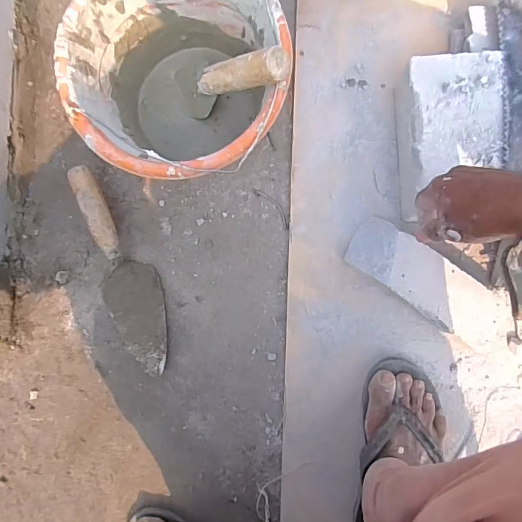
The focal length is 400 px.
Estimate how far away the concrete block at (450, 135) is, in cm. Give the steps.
Opposite edges: (414, 56), (414, 222)
Actual size ≈ 21.5 cm
Size in the image = 222 - 56 = 166 px
Distance = focal length · actual size / size in the image = 400 · 21.5 / 166 = 51.8 cm
